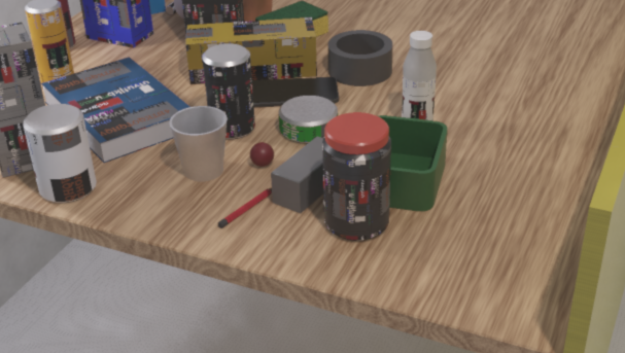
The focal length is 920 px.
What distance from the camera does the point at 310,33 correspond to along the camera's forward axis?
144.0 centimetres

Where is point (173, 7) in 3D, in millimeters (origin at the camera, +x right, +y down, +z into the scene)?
(-251, -305, 1674)

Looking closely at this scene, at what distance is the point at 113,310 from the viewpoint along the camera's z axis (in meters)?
2.011

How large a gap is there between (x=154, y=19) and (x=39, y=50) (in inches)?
11.74

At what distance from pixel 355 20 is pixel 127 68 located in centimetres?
43.4

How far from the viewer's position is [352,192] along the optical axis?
42.14 inches

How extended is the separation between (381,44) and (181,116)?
15.58 inches

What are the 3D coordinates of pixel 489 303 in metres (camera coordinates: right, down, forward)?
(0.196, 0.140, 1.017)

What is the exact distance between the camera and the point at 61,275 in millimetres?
2115

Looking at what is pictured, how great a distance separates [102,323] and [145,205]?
0.867m

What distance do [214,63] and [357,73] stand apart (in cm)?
26.8

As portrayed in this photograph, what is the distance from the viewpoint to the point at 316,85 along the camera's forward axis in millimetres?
1428

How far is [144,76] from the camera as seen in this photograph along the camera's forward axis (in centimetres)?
141.5

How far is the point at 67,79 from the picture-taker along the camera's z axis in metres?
1.413

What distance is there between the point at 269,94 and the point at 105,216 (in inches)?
14.01

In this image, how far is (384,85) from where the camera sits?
144.0cm

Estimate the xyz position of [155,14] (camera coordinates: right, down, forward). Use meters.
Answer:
(-0.285, -0.294, 1.686)

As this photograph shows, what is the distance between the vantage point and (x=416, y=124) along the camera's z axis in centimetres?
123.7
